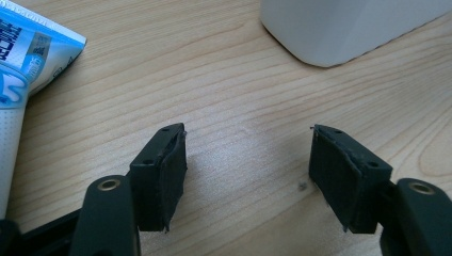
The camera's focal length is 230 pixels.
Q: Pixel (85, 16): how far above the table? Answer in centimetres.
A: 0.0
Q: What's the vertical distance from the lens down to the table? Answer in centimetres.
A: 10.3
